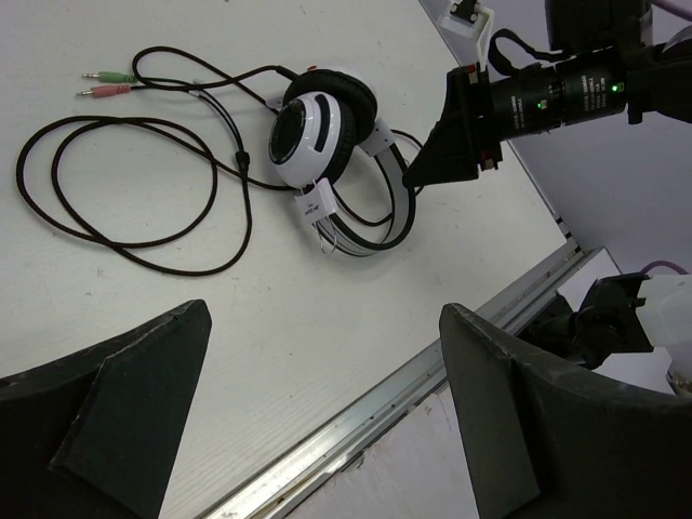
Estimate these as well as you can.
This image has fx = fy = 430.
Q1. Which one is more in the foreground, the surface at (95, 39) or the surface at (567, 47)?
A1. the surface at (567, 47)

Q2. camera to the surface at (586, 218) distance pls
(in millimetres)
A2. 732 mm

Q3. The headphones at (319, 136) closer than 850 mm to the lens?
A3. yes

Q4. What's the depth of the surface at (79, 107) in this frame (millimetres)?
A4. 377 mm

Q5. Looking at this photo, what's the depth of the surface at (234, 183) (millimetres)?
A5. 427 mm

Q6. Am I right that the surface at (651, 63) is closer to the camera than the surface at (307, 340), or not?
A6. yes

